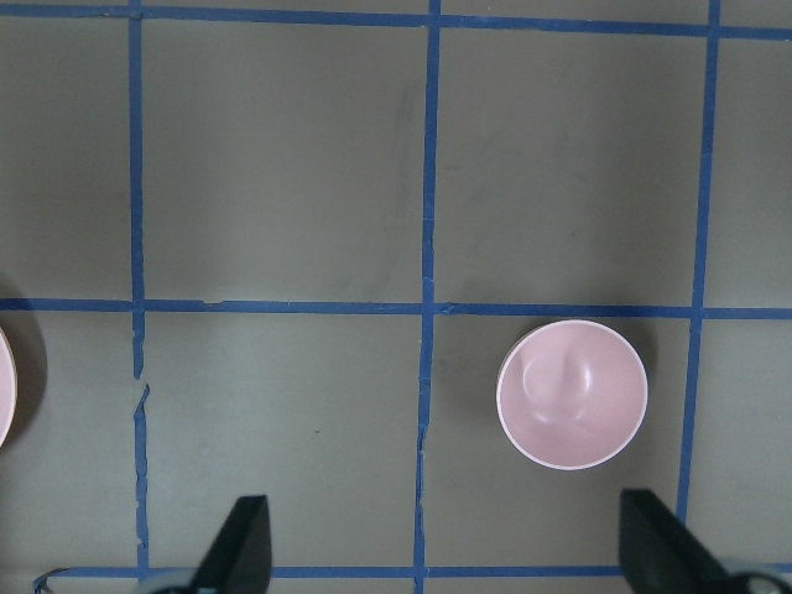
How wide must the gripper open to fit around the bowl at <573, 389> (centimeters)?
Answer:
11.8
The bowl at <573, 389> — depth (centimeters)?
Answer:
49.9
